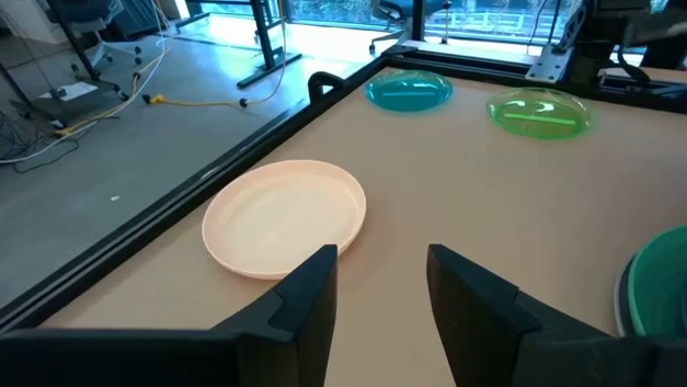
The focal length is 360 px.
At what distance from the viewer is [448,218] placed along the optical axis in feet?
1.298

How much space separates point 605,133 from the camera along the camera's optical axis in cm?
49.2

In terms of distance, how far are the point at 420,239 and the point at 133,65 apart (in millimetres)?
4114

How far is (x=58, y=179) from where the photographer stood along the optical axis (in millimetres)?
2156

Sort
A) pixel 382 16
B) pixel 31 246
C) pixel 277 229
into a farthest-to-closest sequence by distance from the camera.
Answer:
pixel 382 16, pixel 31 246, pixel 277 229

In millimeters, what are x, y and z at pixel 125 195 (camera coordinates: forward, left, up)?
(1965, 1204, -13)

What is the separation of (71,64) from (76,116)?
1.280 metres

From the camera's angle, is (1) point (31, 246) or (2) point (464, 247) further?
(1) point (31, 246)

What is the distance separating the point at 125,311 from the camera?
0.339m

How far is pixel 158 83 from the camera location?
3152 mm

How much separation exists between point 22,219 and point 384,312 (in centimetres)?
235.5

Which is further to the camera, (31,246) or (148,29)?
(148,29)

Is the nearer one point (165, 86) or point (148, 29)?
point (165, 86)

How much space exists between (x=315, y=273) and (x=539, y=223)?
1.207ft

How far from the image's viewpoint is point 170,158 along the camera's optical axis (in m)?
2.213

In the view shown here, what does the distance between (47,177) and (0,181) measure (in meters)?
0.285

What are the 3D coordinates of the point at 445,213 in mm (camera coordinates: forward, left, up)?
(402, -116, -23)

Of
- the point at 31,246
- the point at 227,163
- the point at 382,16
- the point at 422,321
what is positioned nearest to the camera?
the point at 422,321

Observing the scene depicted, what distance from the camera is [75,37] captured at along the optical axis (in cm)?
311.0

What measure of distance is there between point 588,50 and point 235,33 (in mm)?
3956

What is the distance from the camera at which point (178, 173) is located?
2.069 meters

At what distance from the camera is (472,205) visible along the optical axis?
1.337 feet

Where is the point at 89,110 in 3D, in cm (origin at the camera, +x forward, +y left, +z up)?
(287.0, 204.9, 67.0)
